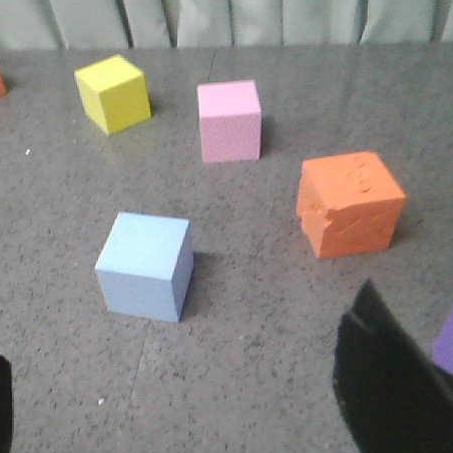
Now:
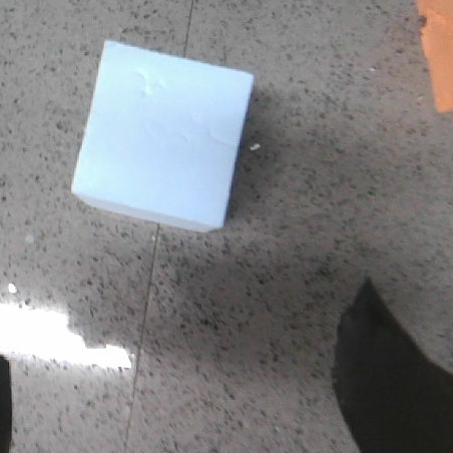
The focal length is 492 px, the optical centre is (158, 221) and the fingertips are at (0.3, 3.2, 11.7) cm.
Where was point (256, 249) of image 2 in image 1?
[210, 331]
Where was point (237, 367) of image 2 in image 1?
[197, 402]
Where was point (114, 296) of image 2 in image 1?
[118, 360]
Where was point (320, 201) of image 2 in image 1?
[250, 305]
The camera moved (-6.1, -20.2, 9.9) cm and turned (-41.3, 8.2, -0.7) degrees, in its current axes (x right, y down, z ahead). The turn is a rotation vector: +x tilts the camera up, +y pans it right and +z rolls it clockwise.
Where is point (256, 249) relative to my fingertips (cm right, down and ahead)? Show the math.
Same point in image 1: (210, 331)
Lens distortion: small
With the camera's turn undone = (210, 331) rotated by (41.3, -8.2, 0.7) degrees = (139, -48)
Shift in y = -48 − 249 = -297 px
Pixels from centre = -48 − 221 = -269 px
Depth = (focal length × move down − pixels from centre × move ahead) / shift = (492 × (-20.2) − (-269) × 9.9) / (-297) = (-9938.4 − (-2663.1)) / (-297) = -7275.3 / (-297) = 24.5 cm
Right of the camera = (x − centre x) × depth / focal length = (256 − 158) × 24.5 / 492 = 4.9 cm
Down from the camera = (y − centre y) × depth / focal length = (249 − 221) × 24.5 / 492 = 1.4 cm
Offset = (right, down, depth) − fingertips = (4.9, 1.4, 24.5) − (0.3, 3.2, 11.7) = (4.6, -1.8, 12.8) cm
Is that point where the fingertips would close? no
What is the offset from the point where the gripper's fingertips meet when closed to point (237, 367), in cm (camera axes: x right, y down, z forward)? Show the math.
Same point in image 1: (197, 402)
Lens distortion: small
With the camera's turn undone = (197, 402) rotated by (41.3, -8.2, 0.7) degrees = (123, 30)
Shift in y = 30 − 367 = -337 px
Pixels from centre = 30 − 221 = -191 px
Depth = (focal length × move down − pixels from centre × move ahead) / shift = (492 × (-20.2) − (-191) × 9.9) / (-337) = (-9938.4 − (-1890.9)) / (-337) = -8047.5 / (-337) = 23.9 cm
Right of the camera = (x − centre x) × depth / focal length = (237 − 158) × 23.9 / 492 = 3.8 cm
Down from the camera = (y − centre y) × depth / focal length = (367 − 221) × 23.9 / 492 = 7.1 cm
Offset = (right, down, depth) − fingertips = (3.8, 7.1, 23.9) − (0.3, 3.2, 11.7) = (3.5, 3.9, 12.2) cm
Is that point where the fingertips would close? no
